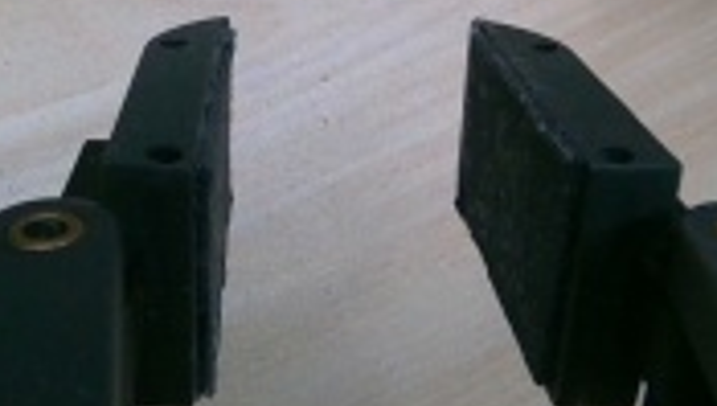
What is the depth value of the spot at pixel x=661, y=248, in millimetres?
~81 mm
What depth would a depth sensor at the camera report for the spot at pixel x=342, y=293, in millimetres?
~141 mm
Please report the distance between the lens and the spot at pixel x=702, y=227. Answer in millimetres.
~77 mm
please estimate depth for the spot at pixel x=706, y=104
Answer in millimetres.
~173 mm
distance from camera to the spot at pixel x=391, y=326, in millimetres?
~141 mm
